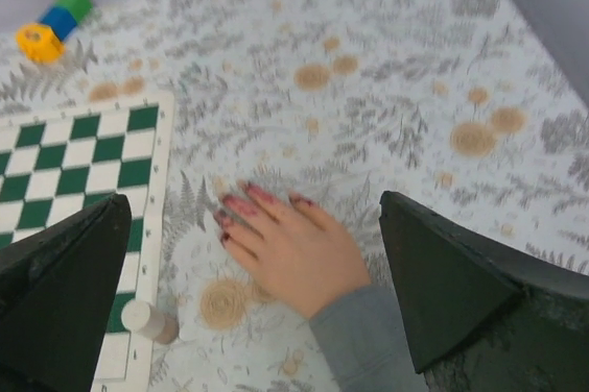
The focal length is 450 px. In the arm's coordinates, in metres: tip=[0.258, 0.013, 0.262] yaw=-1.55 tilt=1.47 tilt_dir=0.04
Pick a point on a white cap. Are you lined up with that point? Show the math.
White cap: pixel (142, 318)
Where the gripper would land, going straight down: (321, 340)
Offset right in the image ≈ -0.128 m
Offset up in the image ≈ 0.014 m
Image right, in the arm's axes = (cos(yaw), sin(yaw)) = (cos(-1.55), sin(-1.55)) = (0.021, -1.000)
Image up, in the arm's axes = (-sin(yaw), cos(yaw)) = (1.000, 0.021)
Move = offset right × image right + offset up × image up = -0.128 × (0.021, -1.000) + 0.014 × (1.000, 0.021) = (0.011, 0.128) m
Goal = tip + move = (0.258, 0.013) + (0.011, 0.128) = (0.269, 0.141) m
Length of the move = √(0.011² + 0.128²) = 0.128 m
Lined up (within 0.02 m)? 0.128 ≥ 0.02, so no
